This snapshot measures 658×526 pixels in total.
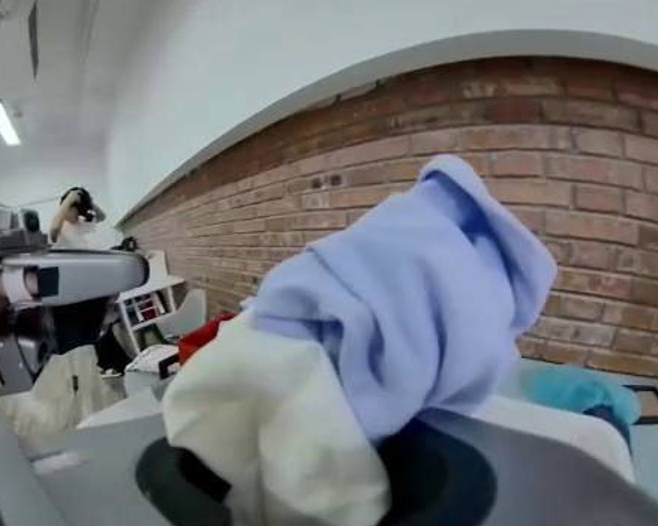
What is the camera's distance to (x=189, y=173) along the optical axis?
45.67 inches

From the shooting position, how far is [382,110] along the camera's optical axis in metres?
0.534

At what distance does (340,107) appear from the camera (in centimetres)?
59.3

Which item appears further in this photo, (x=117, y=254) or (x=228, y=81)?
(x=228, y=81)

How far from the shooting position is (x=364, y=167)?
0.601 m

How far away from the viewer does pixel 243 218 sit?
950mm

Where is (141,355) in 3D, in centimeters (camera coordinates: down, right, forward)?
(44.7, -92.9, 86.0)

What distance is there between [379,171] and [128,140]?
88.38 inches

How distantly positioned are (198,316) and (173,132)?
0.946 m

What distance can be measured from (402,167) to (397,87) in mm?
207

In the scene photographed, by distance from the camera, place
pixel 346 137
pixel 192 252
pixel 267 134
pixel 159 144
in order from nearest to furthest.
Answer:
pixel 346 137
pixel 267 134
pixel 159 144
pixel 192 252

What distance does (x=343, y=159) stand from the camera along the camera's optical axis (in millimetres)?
631

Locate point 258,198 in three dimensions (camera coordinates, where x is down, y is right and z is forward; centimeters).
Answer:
(-26.0, -27.6, 86.8)

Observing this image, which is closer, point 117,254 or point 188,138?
point 117,254

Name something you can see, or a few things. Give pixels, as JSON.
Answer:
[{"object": "cream cloth", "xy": [276, 462]}, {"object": "lavender garment", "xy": [426, 289]}]

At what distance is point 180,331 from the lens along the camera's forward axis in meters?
1.111

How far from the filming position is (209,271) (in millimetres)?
1264

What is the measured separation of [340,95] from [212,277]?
1.144 metres
